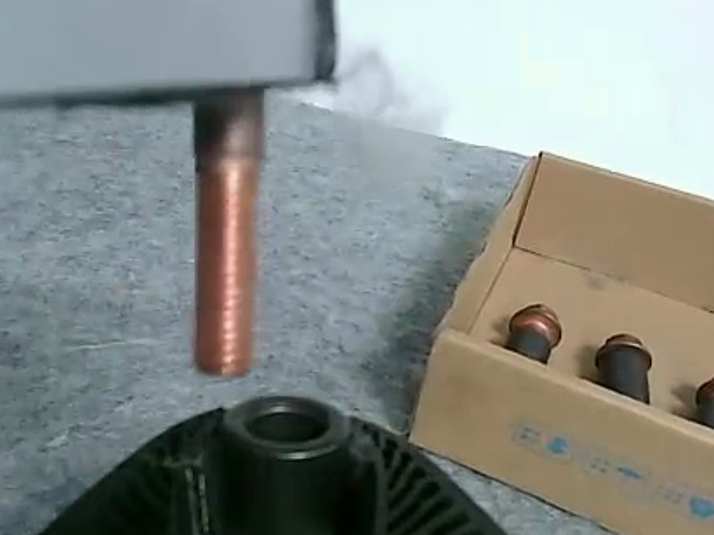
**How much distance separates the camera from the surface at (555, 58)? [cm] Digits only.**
45.3

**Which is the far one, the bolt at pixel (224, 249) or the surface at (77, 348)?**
surface at (77, 348)

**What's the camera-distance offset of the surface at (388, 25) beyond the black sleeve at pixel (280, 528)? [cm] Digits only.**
36.4

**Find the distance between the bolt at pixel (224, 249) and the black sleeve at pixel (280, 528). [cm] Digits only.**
4.1

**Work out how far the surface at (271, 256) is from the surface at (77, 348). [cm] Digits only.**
10.2

